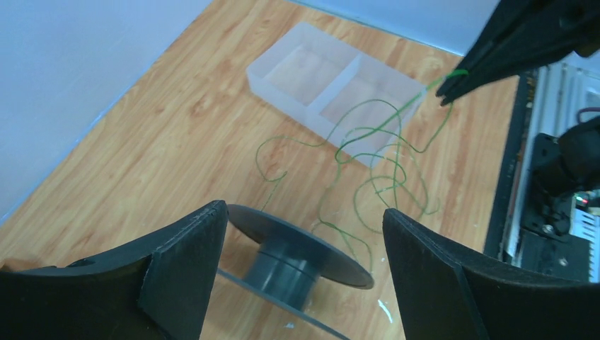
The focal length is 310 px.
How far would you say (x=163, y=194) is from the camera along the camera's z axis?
507 mm

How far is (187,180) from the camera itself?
0.519 metres

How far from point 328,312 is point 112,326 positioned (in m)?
0.410

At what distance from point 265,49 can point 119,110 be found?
1.042 feet

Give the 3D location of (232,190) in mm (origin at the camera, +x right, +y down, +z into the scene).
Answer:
(-122, 30, 512)

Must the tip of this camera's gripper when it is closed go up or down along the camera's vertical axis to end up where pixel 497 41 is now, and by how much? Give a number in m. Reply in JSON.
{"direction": "up", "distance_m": 0.093}

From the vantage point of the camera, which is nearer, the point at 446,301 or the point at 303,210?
the point at 446,301

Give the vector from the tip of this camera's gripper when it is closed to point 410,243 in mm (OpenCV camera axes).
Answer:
(38, 6, -42)

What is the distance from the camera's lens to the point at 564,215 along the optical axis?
485 mm

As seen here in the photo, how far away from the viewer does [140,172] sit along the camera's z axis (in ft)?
1.720

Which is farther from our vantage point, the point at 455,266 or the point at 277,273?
the point at 277,273

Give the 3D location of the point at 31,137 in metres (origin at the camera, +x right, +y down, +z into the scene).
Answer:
(-0.431, -0.057, 0.475)

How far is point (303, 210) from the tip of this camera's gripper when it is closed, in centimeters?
35.2

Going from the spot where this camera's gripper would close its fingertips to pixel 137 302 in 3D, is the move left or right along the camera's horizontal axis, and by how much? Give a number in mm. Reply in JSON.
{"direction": "left", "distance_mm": 39}

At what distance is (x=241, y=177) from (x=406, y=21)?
551mm

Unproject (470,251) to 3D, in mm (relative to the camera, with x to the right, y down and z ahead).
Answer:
(49, 23, 91)

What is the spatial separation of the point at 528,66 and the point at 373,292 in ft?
1.168

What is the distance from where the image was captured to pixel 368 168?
535 mm

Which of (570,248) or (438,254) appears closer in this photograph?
(438,254)

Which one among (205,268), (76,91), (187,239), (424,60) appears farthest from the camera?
(424,60)

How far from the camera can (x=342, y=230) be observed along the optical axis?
48.4 cm

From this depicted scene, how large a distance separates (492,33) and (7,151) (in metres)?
0.622

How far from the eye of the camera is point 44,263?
0.455 metres

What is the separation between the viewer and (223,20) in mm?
695

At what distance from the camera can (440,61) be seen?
2.128 ft

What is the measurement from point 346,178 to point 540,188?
1.058ft

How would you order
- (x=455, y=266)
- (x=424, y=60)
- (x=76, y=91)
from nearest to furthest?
(x=455, y=266), (x=76, y=91), (x=424, y=60)
